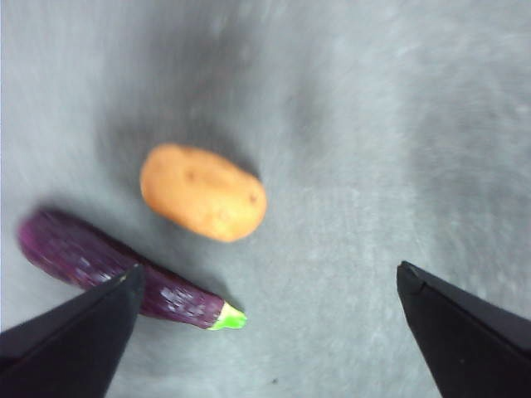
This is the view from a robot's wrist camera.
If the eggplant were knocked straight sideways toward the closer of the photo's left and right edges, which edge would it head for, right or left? left
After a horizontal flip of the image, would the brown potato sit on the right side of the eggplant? no
